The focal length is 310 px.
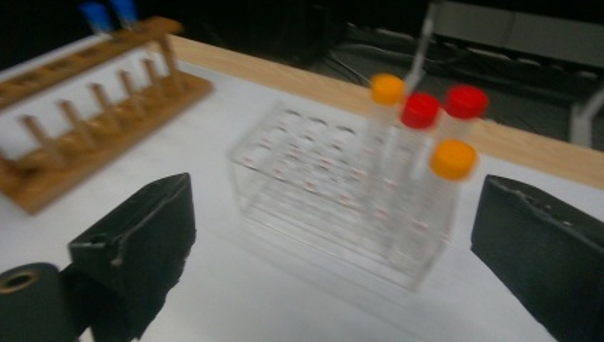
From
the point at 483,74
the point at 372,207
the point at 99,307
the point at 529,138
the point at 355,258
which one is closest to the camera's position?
the point at 99,307

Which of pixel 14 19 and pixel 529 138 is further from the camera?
pixel 14 19

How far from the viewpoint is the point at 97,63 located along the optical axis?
301mm

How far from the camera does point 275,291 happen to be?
225mm

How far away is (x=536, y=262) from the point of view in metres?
0.069

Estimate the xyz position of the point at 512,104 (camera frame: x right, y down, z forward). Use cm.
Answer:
(101.2, -31.6, 147.7)

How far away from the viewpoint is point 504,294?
0.728ft

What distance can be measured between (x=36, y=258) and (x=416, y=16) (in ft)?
7.156

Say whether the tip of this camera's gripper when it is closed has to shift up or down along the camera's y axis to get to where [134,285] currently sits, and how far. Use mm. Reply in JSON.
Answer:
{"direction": "down", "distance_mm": 17}

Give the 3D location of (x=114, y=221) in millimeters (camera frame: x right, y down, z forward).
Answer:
(-40, 11, 65)

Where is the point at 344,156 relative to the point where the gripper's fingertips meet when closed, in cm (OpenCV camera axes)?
(2.2, -1.7, 11.2)

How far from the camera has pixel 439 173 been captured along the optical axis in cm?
15.4

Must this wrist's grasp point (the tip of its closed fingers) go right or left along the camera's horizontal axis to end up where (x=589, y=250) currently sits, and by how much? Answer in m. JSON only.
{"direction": "right", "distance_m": 0.046}

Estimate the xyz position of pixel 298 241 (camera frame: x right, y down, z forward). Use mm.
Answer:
(-2, 58, 254)

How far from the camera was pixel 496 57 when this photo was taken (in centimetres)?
181.0

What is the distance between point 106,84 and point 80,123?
178 mm

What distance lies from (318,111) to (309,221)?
164 millimetres

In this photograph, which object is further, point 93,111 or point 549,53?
point 549,53

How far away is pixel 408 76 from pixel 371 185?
62.79 inches

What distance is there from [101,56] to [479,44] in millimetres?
2017

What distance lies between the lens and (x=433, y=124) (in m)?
0.171

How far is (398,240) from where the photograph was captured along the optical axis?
242 mm

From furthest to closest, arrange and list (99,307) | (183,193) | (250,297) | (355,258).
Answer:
(355,258) > (250,297) > (183,193) > (99,307)

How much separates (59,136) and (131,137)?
0.076m

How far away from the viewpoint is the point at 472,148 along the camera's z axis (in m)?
0.152

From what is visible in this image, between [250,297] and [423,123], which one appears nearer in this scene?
[423,123]

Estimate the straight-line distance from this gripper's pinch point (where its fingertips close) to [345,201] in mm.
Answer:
87
